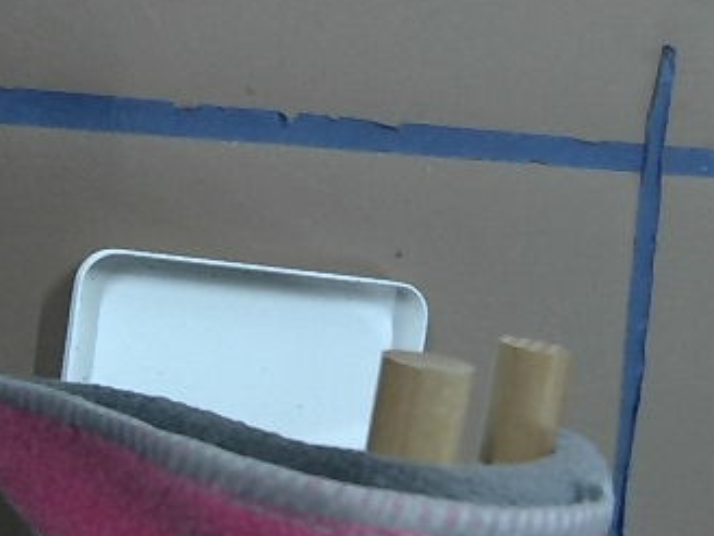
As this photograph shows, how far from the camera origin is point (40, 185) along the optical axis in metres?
0.265

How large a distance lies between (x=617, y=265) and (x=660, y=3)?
0.089 metres

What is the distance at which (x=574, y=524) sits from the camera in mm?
149

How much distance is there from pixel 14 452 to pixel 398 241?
0.513 ft

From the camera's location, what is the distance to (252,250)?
0.292 metres

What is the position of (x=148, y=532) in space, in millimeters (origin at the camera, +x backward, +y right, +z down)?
(-164, -34, 43)

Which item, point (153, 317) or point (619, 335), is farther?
point (619, 335)

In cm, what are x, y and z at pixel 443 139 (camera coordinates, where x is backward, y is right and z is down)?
(-31.6, 2.7, -4.0)

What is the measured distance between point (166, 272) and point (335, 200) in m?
0.056

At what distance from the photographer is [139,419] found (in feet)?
0.619

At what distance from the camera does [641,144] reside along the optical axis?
1.142 feet

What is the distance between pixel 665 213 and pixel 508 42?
0.281 feet

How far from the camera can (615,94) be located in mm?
341

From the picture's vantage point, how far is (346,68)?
299mm

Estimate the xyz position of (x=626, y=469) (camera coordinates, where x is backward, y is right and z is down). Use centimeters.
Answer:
(-36.1, 9.5, 7.1)

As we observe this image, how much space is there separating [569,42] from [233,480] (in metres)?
0.223

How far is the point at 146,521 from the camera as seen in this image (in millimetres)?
165

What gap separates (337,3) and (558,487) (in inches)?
6.85

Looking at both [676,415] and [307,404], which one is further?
[676,415]

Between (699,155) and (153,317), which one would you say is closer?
(153,317)

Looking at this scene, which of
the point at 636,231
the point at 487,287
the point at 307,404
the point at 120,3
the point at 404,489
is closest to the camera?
the point at 404,489

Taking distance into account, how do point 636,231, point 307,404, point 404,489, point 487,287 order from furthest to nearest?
1. point 636,231
2. point 487,287
3. point 307,404
4. point 404,489

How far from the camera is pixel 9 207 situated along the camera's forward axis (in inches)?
10.33
